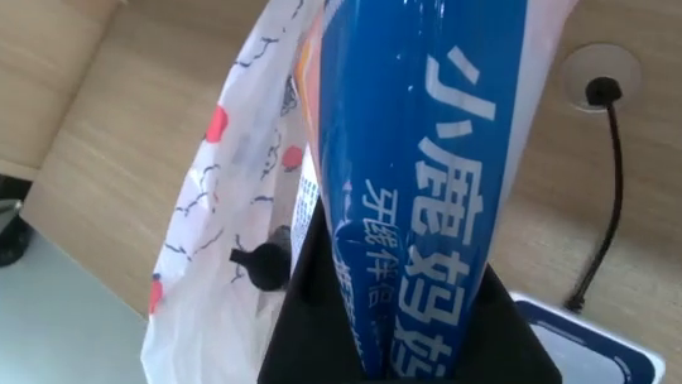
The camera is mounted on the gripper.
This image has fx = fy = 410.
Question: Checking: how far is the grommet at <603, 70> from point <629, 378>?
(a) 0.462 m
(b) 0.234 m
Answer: b

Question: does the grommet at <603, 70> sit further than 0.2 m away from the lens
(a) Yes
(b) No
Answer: a

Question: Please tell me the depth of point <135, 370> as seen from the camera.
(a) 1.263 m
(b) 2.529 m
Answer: a

